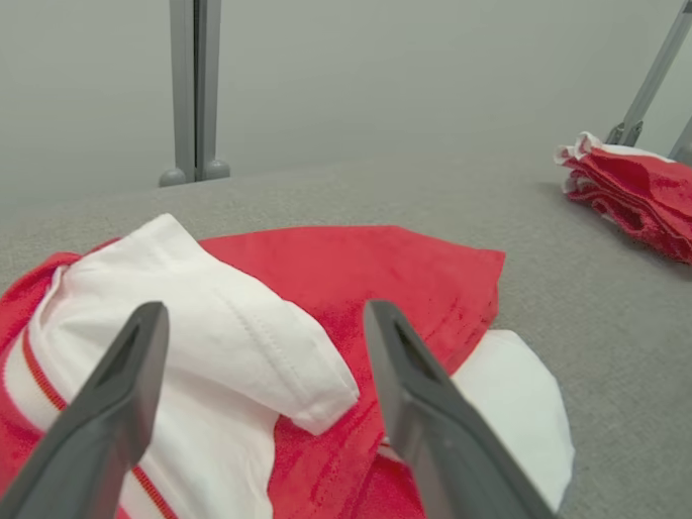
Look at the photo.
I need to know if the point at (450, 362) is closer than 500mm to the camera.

yes

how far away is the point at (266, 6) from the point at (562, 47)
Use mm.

approx. 588mm

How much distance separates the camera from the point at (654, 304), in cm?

approx. 36.1cm

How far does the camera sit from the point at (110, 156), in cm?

approx. 60.8cm

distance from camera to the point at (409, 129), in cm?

approx. 88.4cm

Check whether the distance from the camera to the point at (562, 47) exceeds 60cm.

yes

